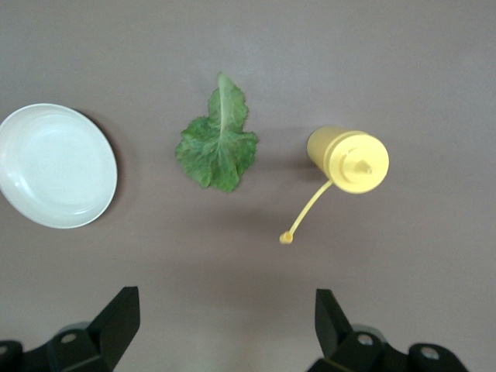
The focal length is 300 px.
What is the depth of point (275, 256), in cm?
51.3
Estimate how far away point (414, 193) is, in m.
0.477
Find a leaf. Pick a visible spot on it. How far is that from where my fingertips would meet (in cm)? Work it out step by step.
Where the fingertips would meet: pixel (230, 296), depth ~ 16.4 cm
Leaf: pixel (214, 151), depth ~ 45.7 cm
Forward = object depth - fingertip depth = 45.7 - 16.4 = 29.3 cm
Right of the fingertips ~ -4.3 cm
Down from the fingertips ~ -11.4 cm
Distance = sqrt(forward**2 + right**2 + down**2) = sqrt(29.3**2 + (-4.3)**2 + (-11.4)**2) = 31.7 cm
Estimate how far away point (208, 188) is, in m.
0.490
